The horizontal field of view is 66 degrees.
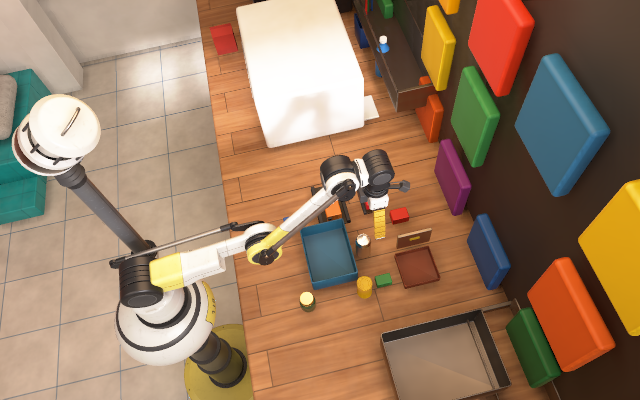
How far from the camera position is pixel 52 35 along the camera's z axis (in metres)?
3.558

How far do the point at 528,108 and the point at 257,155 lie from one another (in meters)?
1.289

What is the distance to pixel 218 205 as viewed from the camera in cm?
325.3

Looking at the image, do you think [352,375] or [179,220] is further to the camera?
[179,220]

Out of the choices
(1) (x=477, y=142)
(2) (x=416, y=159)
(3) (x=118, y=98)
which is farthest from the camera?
(3) (x=118, y=98)

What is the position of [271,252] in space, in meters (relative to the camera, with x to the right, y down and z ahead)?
(-0.131, 0.142, 1.333)

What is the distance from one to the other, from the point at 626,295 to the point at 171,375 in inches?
93.06

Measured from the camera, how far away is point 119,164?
11.445ft

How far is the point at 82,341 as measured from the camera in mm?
2864

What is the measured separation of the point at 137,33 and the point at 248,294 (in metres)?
2.862

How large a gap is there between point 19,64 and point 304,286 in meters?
2.987

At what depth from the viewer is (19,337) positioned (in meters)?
2.906

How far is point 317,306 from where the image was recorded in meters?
1.877

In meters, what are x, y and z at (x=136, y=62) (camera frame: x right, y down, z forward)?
(-1.485, -1.112, 3.994)

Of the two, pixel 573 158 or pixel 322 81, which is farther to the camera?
pixel 322 81

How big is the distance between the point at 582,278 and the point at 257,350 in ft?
3.642

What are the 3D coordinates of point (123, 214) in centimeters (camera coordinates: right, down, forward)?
(-130.4, 9.6, 327.7)

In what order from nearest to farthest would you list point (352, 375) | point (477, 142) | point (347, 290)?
point (477, 142), point (352, 375), point (347, 290)

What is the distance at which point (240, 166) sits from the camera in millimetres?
2232

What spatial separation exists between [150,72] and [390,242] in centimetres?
279.6

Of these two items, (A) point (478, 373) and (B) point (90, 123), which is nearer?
(B) point (90, 123)

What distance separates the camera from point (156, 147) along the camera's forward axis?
3539 millimetres

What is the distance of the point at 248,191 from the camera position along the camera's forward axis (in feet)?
7.092
